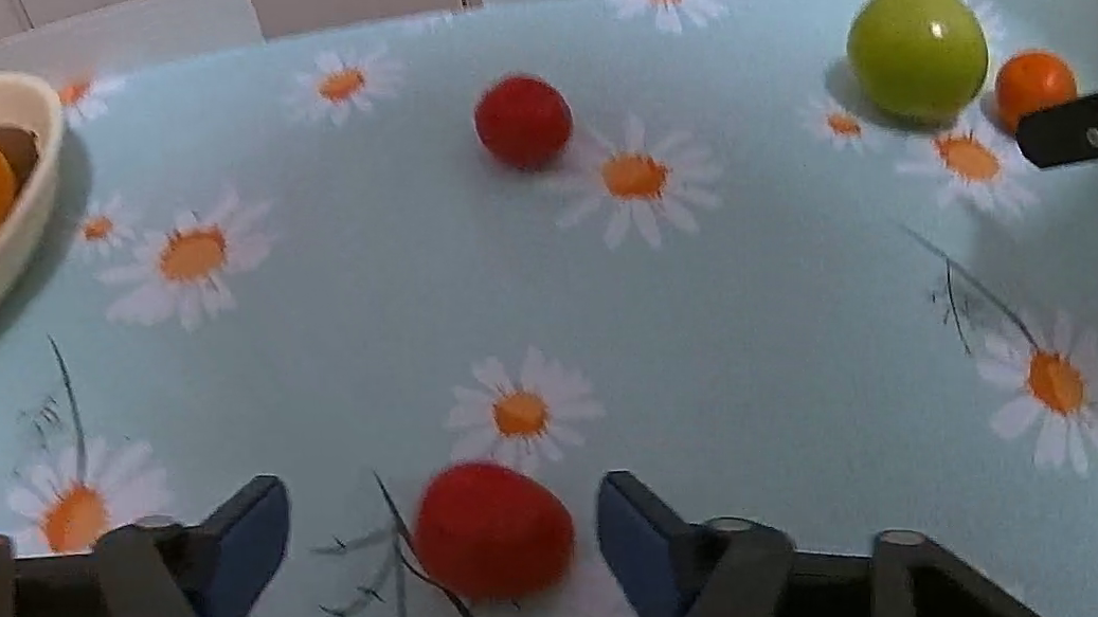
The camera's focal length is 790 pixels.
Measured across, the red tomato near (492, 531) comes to 3.5cm.
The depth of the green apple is 23.7cm.
